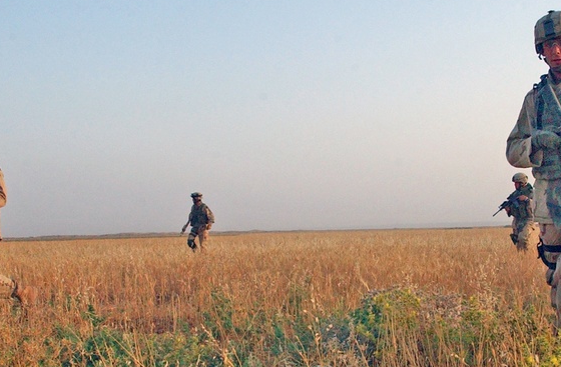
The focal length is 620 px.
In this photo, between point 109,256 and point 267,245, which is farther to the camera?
point 267,245

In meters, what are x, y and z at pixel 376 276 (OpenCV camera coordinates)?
(1.39, 1.35, 8.79)

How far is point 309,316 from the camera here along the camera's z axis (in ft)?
17.2

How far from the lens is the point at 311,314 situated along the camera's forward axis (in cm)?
513

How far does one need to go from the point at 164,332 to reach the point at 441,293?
2.89 metres

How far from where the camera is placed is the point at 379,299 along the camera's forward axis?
472 cm

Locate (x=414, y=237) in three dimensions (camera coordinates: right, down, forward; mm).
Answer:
(6215, 2524, 28223)

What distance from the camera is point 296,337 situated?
4.72 metres

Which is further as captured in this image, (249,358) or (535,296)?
(535,296)

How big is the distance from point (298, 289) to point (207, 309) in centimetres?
109

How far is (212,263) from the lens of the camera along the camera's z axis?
1102 cm

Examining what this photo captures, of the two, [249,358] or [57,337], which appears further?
[57,337]

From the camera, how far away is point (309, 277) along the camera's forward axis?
8.33 metres

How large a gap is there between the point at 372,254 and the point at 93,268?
5.49 m

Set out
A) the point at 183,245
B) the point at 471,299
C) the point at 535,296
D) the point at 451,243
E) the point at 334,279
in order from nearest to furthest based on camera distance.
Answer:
the point at 471,299 → the point at 535,296 → the point at 334,279 → the point at 451,243 → the point at 183,245

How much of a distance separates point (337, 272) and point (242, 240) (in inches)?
914

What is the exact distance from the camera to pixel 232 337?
5.15 metres

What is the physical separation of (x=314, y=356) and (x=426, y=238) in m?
22.6

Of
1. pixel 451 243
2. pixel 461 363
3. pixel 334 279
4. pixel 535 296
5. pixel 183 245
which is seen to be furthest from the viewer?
pixel 183 245

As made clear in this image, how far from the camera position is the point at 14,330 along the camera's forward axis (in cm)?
478

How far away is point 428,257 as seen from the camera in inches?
469

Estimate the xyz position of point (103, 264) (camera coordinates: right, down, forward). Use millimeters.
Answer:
(-3237, 1518, 11653)

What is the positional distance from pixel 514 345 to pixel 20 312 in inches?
172
